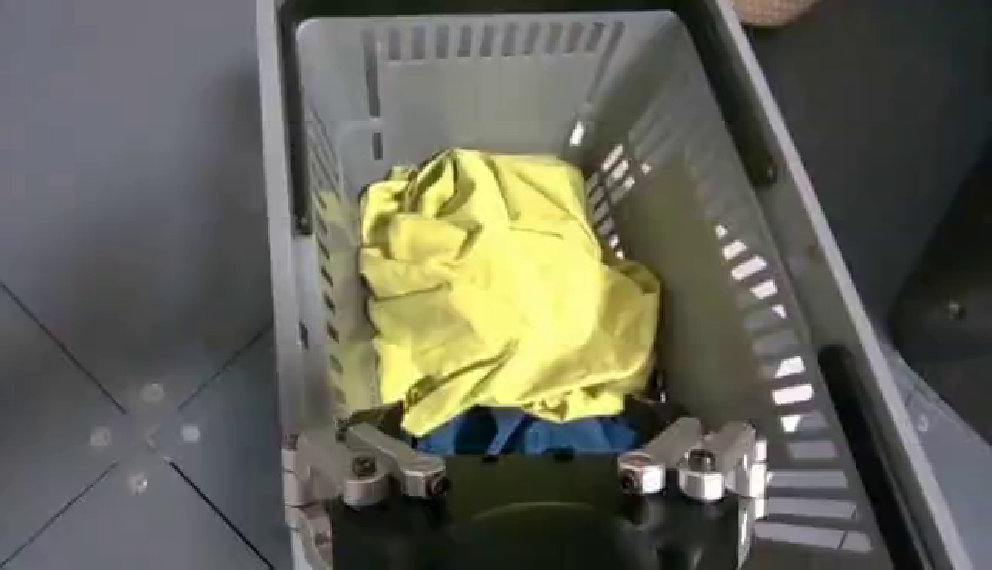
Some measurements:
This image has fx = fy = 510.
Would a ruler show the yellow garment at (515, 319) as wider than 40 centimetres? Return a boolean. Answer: false
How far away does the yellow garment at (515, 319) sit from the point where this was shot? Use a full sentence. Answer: Looking through the camera, the yellow garment at (515, 319) is about 15.8 inches away.
